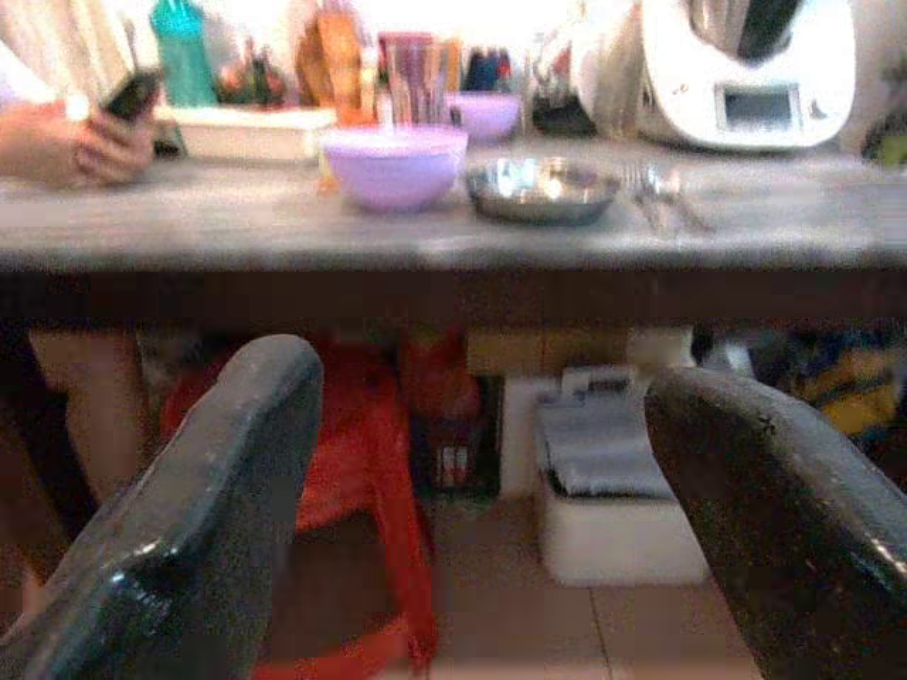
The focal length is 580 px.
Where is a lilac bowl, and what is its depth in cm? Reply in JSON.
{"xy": [401, 169], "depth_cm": 51.4}
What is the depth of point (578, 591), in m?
1.02
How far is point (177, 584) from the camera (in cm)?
5.6
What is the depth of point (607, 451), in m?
0.95
